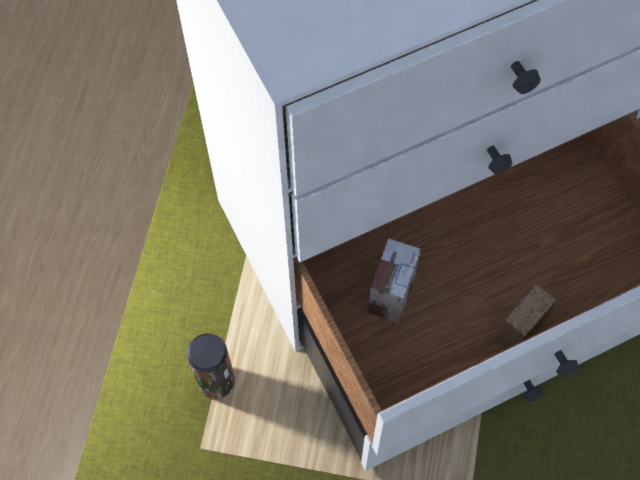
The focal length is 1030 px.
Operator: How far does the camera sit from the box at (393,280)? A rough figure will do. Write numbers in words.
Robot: four feet
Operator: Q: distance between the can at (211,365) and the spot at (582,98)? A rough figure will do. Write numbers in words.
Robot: two feet
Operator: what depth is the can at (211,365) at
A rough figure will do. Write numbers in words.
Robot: four feet
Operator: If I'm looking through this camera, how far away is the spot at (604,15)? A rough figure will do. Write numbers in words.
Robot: three feet
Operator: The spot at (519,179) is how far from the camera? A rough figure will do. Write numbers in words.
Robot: five feet
